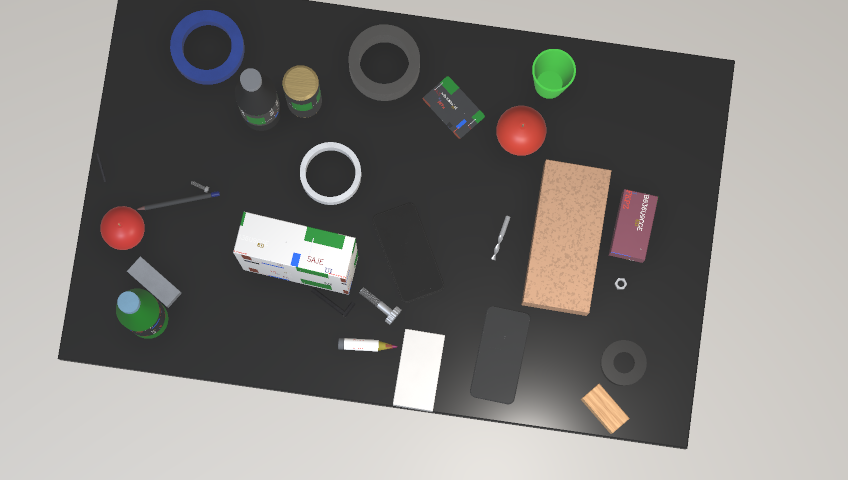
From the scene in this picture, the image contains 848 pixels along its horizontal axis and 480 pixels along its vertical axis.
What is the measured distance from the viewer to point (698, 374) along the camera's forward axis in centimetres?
371.3

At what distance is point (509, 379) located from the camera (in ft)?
10.001

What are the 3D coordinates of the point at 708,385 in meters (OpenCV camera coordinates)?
(0.519, 0.266, 3.711)

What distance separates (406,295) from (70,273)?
908 mm

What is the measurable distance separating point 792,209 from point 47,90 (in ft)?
4.585

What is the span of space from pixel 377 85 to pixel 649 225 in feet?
1.511

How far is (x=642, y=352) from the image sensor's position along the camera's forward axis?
3045 mm

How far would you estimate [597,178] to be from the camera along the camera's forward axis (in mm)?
3053

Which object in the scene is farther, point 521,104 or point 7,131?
point 7,131

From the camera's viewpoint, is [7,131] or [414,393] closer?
[414,393]

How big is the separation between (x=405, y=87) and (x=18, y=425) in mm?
1096

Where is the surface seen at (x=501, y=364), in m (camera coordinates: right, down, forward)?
(0.116, 0.187, 3.051)

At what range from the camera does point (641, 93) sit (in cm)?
312.0

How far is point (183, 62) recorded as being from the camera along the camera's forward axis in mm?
3094

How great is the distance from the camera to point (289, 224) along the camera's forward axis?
288.4 centimetres

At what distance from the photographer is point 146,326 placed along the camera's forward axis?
2921 mm

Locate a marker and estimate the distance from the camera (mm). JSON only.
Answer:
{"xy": [363, 344], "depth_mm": 3044}

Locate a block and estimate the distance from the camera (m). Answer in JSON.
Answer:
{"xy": [154, 282], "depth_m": 3.049}
